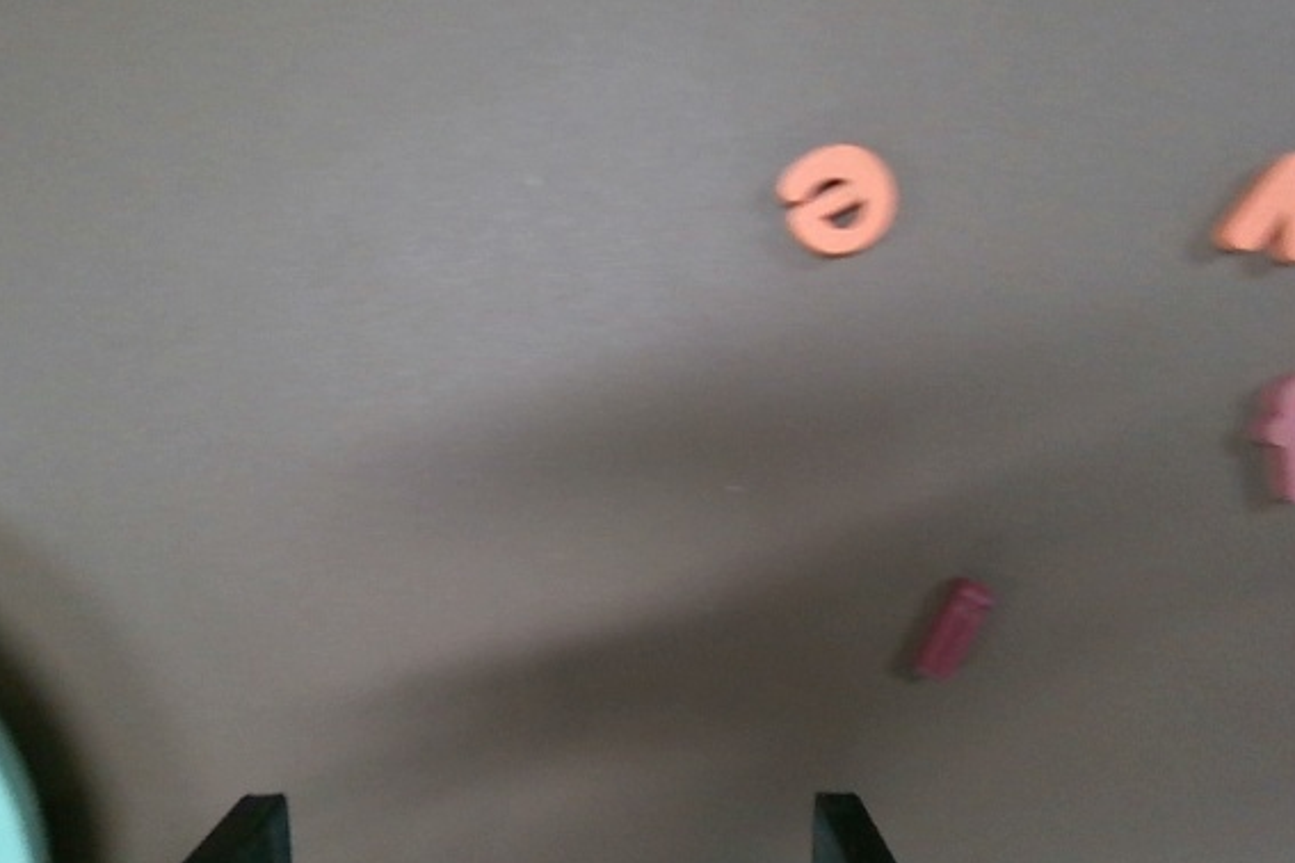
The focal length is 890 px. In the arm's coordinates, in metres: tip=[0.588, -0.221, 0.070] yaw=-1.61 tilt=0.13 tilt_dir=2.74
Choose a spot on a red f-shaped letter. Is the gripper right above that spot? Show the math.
Red f-shaped letter: at (1293, 434)
Where the gripper would land: (584, 649)
Gap right in the image ≈ 0.178 m
Gap up in the image ≈ 0.056 m
Image right, in the arm's axes = (cos(yaw), sin(yaw)) = (cos(-1.61), sin(-1.61)) = (-0.039, -0.999)
Image up, in the arm's axes = (-sin(yaw), cos(yaw)) = (0.999, -0.039)
Move = gap right × image right + gap up × image up = 0.178 × (-0.039, -0.999) + 0.056 × (0.999, -0.039) = (0.049, -0.180) m
Goal = tip + move = (0.588, -0.221) + (0.049, -0.180) = (0.637, -0.401) m
Length of the move = √(0.049² + (-0.180)²) = 0.187 m
Lined up (within 0.02 m)? 0.187 ≥ 0.02, so no
